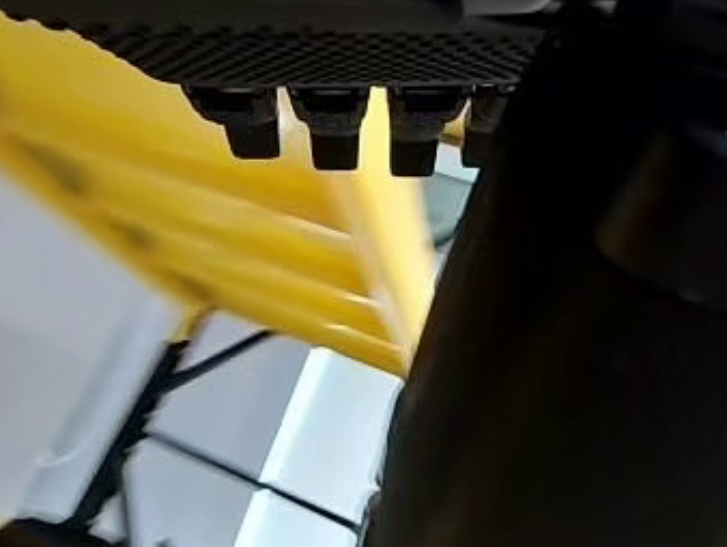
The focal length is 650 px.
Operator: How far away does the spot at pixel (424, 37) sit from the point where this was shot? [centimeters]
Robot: 7.3 cm.
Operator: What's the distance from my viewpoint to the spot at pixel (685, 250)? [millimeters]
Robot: 55 mm.
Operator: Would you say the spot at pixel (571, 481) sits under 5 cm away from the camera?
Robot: No.
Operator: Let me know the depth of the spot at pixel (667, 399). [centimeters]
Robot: 6.1 cm.
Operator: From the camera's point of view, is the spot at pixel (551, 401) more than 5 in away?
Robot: No.
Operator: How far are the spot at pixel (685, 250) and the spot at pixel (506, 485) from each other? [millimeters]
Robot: 29 mm.
